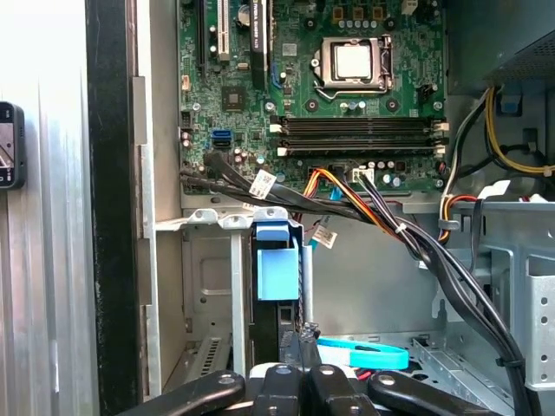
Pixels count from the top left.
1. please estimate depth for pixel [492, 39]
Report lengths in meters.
About 0.264 m.
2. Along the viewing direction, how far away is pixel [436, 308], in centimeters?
The depth is 27.9 cm.
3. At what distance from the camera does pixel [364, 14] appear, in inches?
12.3 in, roughly.
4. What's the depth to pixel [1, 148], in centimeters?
Looks like 30.6 cm.
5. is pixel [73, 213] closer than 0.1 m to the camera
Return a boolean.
False
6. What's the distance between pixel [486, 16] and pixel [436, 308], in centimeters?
It comes to 23.8 cm.
